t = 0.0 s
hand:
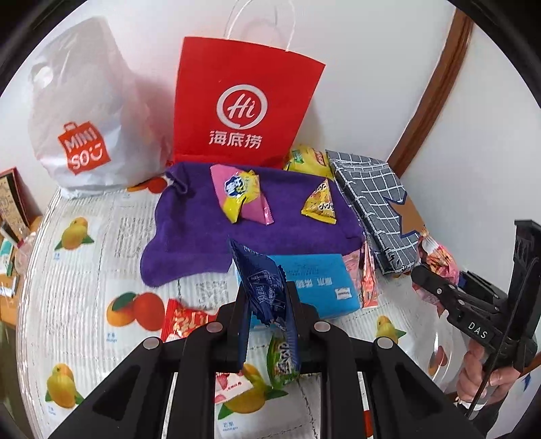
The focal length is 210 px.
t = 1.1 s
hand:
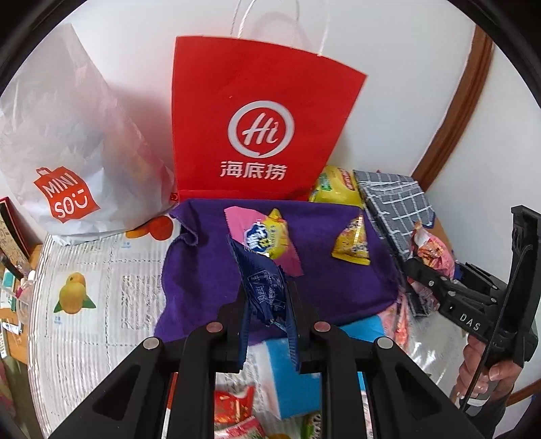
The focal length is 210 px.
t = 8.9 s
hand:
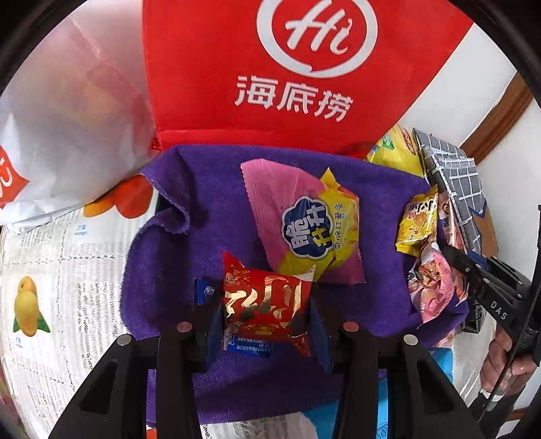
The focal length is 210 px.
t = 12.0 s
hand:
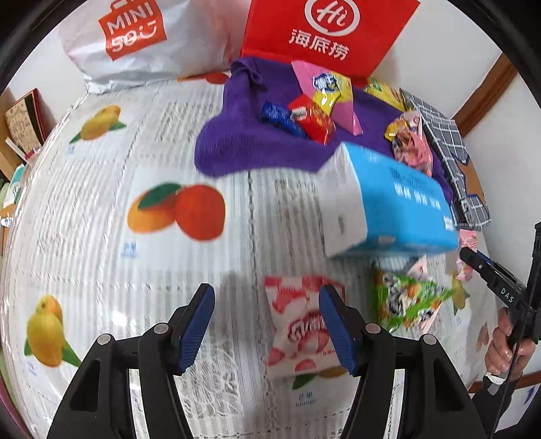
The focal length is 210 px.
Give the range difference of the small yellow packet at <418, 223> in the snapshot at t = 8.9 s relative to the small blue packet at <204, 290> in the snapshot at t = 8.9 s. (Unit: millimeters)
approximately 55 millimeters
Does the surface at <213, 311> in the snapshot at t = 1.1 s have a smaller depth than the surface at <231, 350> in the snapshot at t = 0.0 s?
no
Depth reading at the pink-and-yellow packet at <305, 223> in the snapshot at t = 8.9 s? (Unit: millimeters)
approximately 126 millimeters
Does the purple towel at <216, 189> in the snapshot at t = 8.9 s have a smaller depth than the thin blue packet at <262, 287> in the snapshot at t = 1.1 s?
no
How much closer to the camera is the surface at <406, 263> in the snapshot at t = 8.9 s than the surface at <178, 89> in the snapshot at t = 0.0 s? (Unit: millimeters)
44 millimeters
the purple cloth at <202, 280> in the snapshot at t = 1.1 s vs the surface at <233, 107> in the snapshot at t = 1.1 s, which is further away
the purple cloth at <202, 280> in the snapshot at t = 1.1 s
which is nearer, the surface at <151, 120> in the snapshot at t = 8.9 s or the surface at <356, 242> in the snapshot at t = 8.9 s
the surface at <356, 242> in the snapshot at t = 8.9 s
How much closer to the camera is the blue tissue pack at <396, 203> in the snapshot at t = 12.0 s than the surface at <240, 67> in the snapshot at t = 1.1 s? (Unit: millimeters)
32 millimeters
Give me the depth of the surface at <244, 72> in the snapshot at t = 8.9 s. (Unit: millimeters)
approximately 111 millimeters
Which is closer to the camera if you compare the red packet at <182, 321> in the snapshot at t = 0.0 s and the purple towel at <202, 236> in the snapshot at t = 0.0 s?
the red packet
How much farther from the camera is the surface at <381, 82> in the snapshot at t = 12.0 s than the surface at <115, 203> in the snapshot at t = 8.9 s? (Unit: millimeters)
154 millimeters
